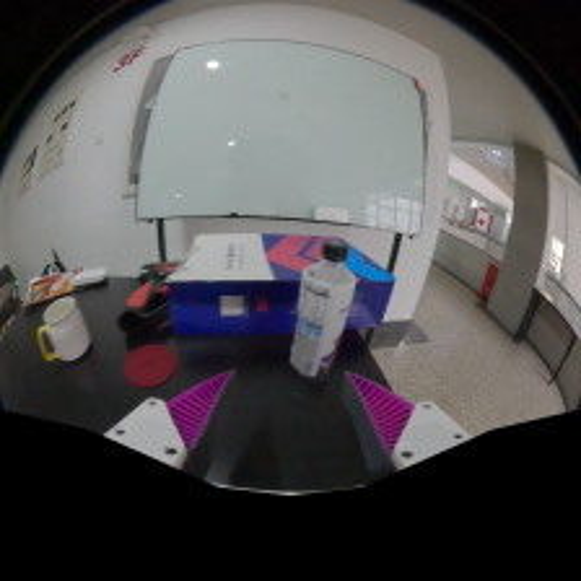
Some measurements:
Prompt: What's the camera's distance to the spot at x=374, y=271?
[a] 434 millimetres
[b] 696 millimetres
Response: [a] 434 millimetres

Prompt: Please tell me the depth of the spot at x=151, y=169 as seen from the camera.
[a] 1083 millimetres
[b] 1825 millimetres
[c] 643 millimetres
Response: [c] 643 millimetres

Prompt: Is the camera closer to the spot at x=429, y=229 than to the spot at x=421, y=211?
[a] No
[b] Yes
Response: [a] No

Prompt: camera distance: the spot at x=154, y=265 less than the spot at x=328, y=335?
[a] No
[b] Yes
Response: [a] No

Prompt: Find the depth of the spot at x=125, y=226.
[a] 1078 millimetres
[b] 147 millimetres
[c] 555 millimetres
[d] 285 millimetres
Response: [a] 1078 millimetres

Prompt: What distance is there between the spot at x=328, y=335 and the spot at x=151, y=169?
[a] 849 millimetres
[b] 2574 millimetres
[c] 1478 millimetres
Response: [a] 849 millimetres

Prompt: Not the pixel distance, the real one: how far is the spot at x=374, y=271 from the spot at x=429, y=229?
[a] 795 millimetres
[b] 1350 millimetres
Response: [b] 1350 millimetres

